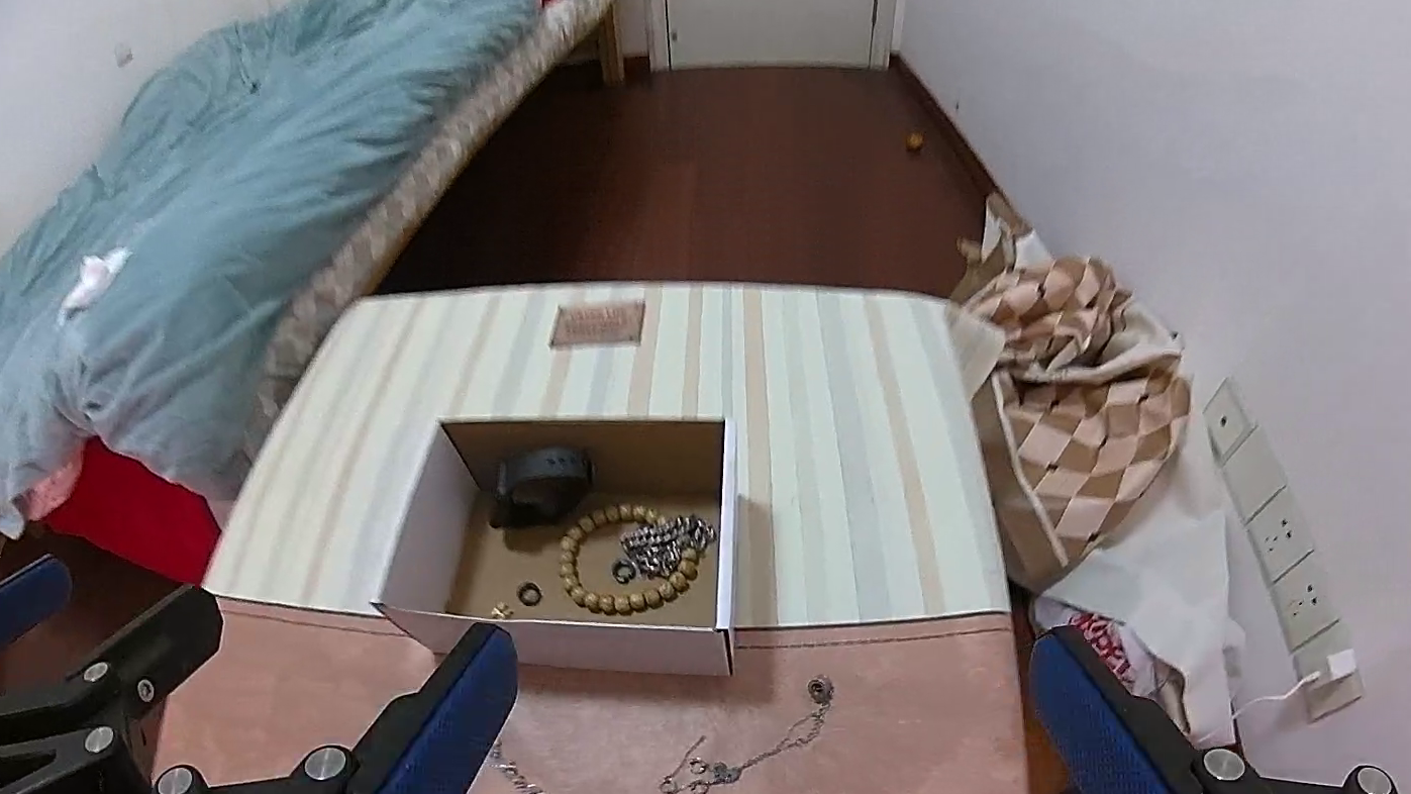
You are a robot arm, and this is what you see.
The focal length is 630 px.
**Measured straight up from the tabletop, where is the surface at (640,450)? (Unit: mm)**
46

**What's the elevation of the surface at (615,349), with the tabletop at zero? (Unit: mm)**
0

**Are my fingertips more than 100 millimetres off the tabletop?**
yes

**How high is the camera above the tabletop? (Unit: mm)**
323

